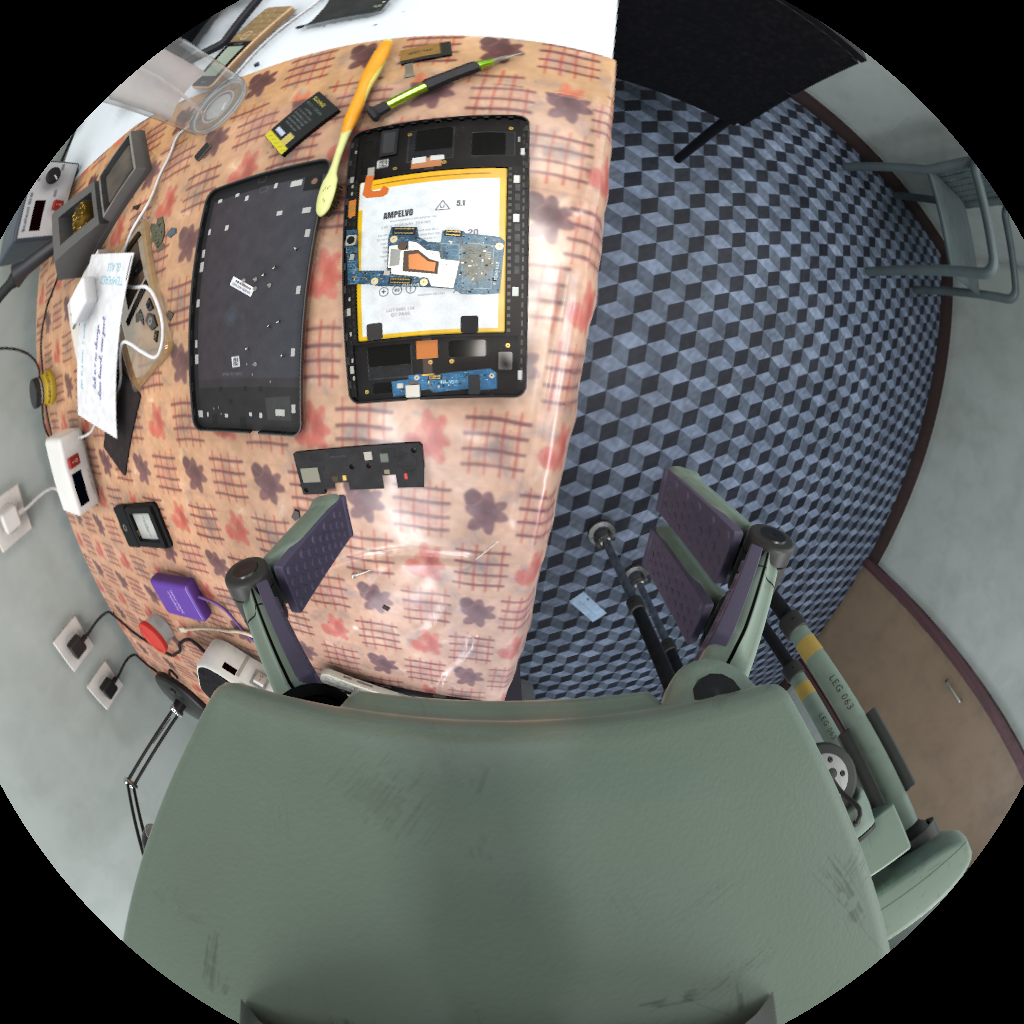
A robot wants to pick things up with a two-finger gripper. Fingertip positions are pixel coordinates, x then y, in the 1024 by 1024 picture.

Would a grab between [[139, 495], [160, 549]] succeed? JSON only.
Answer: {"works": true}

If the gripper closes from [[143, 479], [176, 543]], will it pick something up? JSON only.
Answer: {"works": false, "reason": "slips"}

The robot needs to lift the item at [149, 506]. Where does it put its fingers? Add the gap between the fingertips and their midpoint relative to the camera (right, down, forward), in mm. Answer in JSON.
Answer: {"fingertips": [[129, 492], [160, 551]], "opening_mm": 85, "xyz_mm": [-445, 13, 254]}

